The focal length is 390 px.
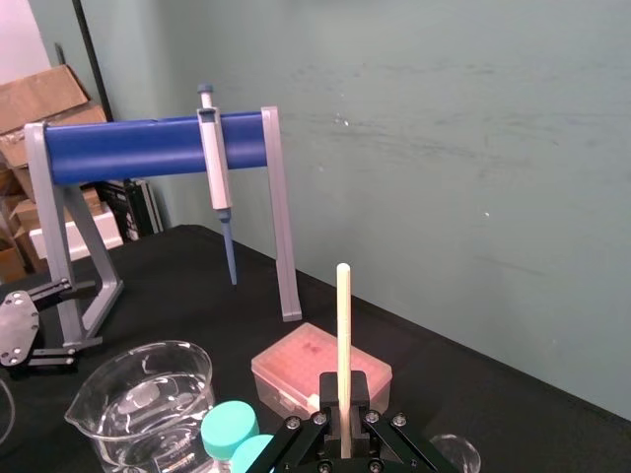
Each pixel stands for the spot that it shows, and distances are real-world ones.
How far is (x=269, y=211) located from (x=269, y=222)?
0.128 feet

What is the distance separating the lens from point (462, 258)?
747 mm

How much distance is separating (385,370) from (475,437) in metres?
0.103

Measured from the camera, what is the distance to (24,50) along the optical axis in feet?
6.868

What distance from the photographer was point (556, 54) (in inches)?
20.86

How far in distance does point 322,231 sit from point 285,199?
51.1 centimetres

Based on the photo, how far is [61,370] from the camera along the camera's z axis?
1.141 feet

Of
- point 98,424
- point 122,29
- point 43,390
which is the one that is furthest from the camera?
point 122,29

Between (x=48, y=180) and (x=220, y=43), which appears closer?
(x=48, y=180)

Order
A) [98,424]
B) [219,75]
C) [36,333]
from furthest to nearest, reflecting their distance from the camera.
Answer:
[219,75] > [36,333] > [98,424]

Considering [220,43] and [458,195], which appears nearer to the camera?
[458,195]

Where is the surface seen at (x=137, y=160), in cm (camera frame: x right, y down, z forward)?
(-22.2, -10.1, 47.2)

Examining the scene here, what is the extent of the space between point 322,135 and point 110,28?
1143 millimetres

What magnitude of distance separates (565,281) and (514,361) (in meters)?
0.208

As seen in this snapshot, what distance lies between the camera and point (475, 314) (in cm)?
77.4

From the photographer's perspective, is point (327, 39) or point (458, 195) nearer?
point (458, 195)

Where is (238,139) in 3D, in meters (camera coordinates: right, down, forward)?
(-0.101, -0.129, 0.483)

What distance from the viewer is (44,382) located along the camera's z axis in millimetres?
455

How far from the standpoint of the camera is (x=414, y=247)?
82.2 centimetres

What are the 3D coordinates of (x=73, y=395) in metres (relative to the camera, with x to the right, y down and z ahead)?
(-0.277, 0.173, 0.434)

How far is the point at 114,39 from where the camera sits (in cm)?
147.5

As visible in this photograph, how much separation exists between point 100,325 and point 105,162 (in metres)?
0.231

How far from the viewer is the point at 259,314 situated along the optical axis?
553 mm
